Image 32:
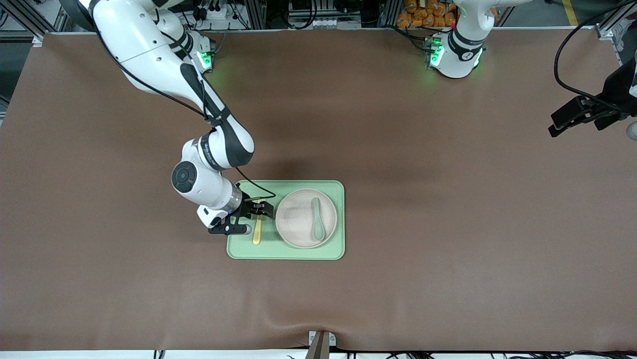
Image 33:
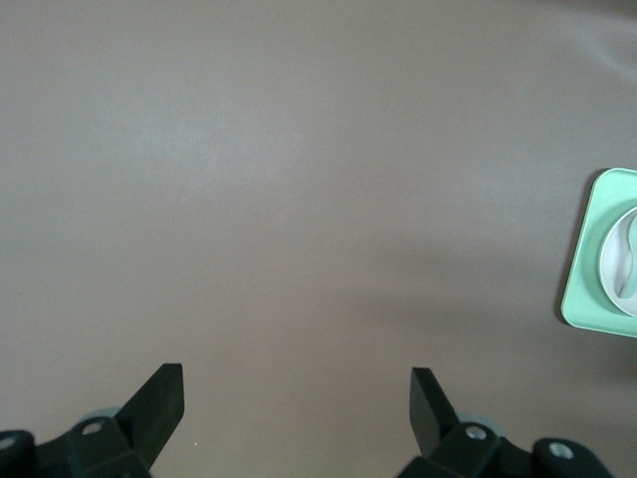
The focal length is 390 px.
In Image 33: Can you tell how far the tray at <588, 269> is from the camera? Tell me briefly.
The distance from the camera to the tray at <588, 269> is 0.630 m.

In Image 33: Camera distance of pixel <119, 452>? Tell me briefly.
Relative to the camera, pixel <119, 452> sits at a depth of 0.094 m.

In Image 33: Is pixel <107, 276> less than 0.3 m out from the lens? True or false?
False.

